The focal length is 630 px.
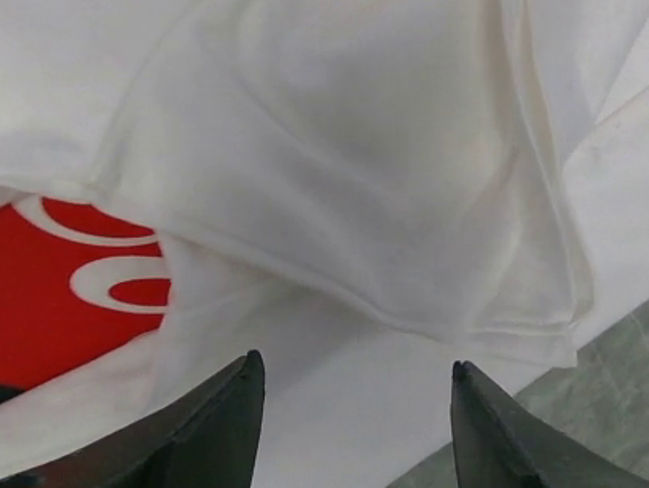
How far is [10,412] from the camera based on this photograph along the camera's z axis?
17.2cm

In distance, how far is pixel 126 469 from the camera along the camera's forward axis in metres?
0.080

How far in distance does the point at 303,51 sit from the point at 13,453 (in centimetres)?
13.9

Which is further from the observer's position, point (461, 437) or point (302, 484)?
point (302, 484)

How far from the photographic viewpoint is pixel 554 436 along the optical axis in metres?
0.093

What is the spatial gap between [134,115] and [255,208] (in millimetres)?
41

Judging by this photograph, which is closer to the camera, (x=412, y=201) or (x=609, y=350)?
(x=412, y=201)

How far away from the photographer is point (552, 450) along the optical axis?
0.087 metres

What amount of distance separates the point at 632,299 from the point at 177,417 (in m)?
0.199

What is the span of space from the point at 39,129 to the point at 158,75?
34 mm

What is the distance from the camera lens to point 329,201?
0.198 meters

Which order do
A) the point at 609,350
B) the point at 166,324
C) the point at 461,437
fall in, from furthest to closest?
the point at 609,350, the point at 166,324, the point at 461,437

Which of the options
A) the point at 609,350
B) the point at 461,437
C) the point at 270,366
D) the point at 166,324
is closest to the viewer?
the point at 461,437

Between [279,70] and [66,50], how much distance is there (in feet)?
0.184

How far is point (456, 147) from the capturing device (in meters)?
0.209

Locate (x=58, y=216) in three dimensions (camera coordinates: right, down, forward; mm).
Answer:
(-71, -7, 174)

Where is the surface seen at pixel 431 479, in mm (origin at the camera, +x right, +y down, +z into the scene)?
(40, 88, 224)

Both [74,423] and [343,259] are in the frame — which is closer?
[74,423]

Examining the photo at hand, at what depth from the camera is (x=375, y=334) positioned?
20.9cm

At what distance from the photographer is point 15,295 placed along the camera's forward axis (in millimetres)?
173

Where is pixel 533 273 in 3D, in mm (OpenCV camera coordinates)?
(75, 10, 219)

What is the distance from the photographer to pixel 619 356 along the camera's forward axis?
0.245m

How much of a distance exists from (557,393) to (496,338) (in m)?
0.041
